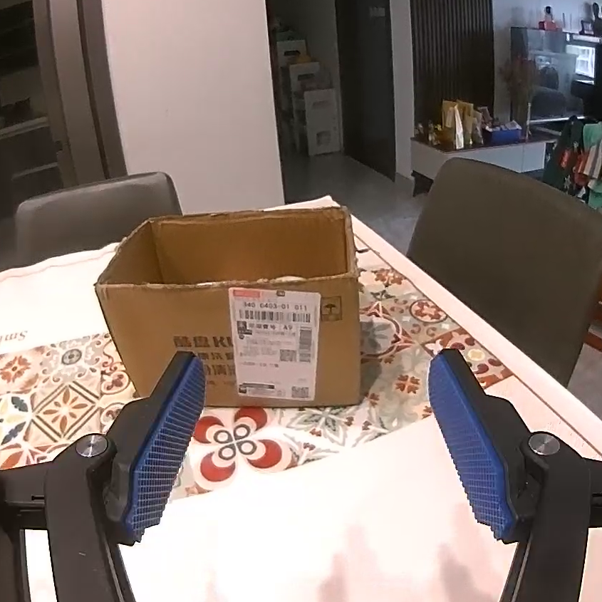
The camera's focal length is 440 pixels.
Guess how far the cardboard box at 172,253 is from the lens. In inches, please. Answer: About 19.3 inches.
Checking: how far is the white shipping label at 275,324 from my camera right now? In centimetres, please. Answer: About 35.5 centimetres.
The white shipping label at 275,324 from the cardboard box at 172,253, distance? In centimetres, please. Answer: Looks like 19.6 centimetres.
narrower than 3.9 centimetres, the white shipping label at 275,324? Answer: No.
